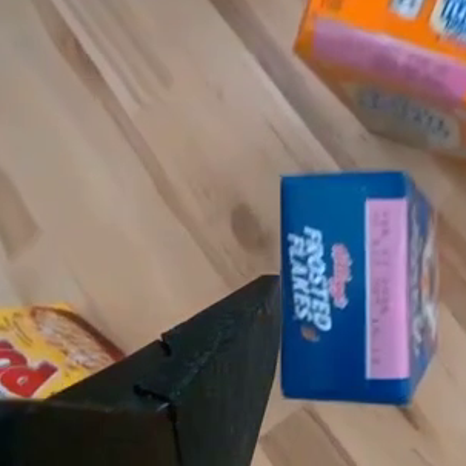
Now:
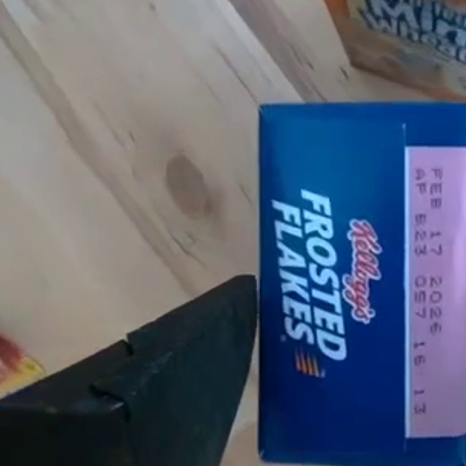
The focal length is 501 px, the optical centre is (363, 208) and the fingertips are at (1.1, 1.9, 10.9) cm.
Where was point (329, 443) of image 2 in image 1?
[323, 384]
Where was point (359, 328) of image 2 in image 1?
[338, 311]
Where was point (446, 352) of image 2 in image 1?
[392, 325]
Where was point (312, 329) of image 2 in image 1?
[311, 312]
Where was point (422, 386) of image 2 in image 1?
[377, 346]
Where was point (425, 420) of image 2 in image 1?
[379, 368]
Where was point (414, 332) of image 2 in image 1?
[371, 312]
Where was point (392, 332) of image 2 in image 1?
[358, 313]
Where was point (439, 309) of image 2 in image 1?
[387, 298]
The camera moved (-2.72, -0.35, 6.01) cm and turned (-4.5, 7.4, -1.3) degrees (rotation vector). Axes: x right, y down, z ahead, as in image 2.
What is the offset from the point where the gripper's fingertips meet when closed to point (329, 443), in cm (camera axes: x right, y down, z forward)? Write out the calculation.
In image 1: (323, 384)
Lens distortion: small
With the camera's turn undone = (323, 384) rotated by (4.5, -7.4, 1.3) degrees = (255, 342)
Shift in y = 342 - 443 = -101 px
Pixels from centre = 342 - 208 = 134 px
Depth = (focal length * move down - pixels from centre * move ahead) / shift = (501 * (-0.35) - 134 * 6.01) / (-101) = (-175.35 - 805.34) / (-101) = -980.69 / (-101) = 9.7 cm
Right of the camera = (x - centre x) * depth / focal length = (329 - 363) * 9.7 / 501 = -0.7 cm
Down from the camera = (y - centre y) * depth / focal length = (443 - 208) * 9.7 / 501 = 4.5 cm
Offset = (right, down, depth) - fingertips = (-0.7, 4.5, 9.7) - (1.1, 1.9, 10.9) = (-1.8, 2.6, -1.2) cm
If I closed now, would that point be between the fingertips? no
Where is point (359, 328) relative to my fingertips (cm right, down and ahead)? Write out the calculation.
In image 1: (338, 311)
Lens distortion: small
With the camera's turn undone = (338, 311) rotated by (4.5, -7.4, 1.3) degrees = (271, 270)
Shift in x = 271 - 359 = -88 px
Pixels from centre = 271 - 363 = -92 px
Depth = (focal length * move right - pixels from centre * move ahead) / shift = (501 * (-2.72) - (-92) * 6.01) / (-88) = (-1362.72 - (-552.92)) / (-88) = -809.8 / (-88) = 9.2 cm
Right of the camera = (x - centre x) * depth / focal length = (359 - 363) * 9.2 / 501 = -0.1 cm
Down from the camera = (y - centre y) * depth / focal length = (328 - 208) * 9.2 / 501 = 2.2 cm
Offset = (right, down, depth) - fingertips = (-0.1, 2.2, 9.2) - (1.1, 1.9, 10.9) = (-1.2, 0.3, -1.7) cm
If I closed now, would that point be between the fingertips? yes
